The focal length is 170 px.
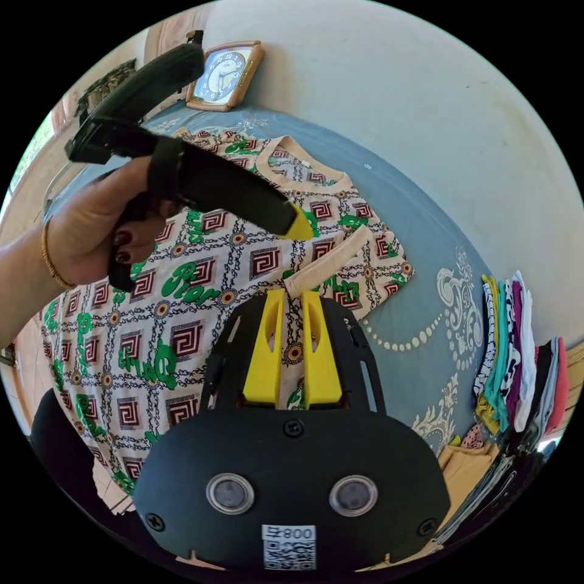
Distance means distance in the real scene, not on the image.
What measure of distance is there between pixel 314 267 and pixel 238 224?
14.7 centimetres

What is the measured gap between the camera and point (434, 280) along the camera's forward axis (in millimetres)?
310

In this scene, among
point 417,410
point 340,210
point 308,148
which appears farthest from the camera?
point 308,148

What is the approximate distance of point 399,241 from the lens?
1.053 ft

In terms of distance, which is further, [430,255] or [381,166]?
[381,166]

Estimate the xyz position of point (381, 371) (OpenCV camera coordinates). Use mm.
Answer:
(141, 115, 228)

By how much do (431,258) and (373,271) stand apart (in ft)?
0.686

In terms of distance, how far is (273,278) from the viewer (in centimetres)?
24.5

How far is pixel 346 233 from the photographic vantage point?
295 mm

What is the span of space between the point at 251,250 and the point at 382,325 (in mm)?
240

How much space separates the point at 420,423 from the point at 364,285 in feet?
0.931

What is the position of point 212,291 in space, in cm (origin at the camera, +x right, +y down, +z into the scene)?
(-11.0, -0.9, 22.6)

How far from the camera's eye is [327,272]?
0.850ft

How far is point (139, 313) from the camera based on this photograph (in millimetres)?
196

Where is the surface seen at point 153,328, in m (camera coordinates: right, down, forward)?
(-0.195, 0.044, 0.195)

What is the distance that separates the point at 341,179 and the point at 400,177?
0.951 feet

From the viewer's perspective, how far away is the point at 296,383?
0.667 feet

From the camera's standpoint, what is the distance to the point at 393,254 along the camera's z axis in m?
0.298

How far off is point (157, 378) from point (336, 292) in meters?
0.287

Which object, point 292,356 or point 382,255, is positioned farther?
point 382,255

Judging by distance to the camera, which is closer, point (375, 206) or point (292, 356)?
point (292, 356)

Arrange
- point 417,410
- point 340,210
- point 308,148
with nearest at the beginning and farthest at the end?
1. point 417,410
2. point 340,210
3. point 308,148

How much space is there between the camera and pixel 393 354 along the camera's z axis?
0.240m
